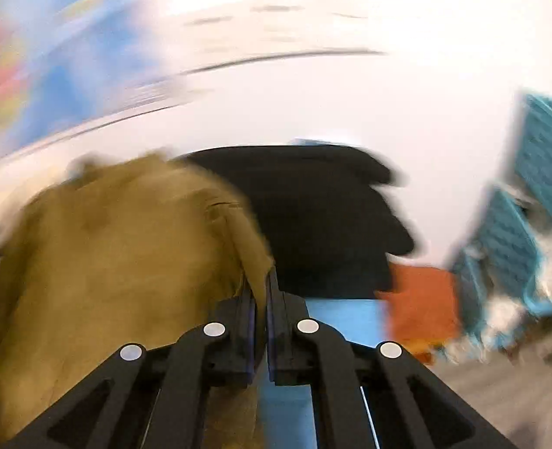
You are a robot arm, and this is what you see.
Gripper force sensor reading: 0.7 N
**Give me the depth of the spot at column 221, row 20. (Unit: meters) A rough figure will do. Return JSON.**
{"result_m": 0.24}

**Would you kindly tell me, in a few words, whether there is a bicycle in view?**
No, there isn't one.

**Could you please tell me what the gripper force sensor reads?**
The gripper force sensor reads 0.7 N.

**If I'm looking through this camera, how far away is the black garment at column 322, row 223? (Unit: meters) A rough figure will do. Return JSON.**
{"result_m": 0.31}

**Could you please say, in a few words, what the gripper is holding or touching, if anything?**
An olive-brown piece of fabric

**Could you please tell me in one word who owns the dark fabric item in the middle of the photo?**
Unknown

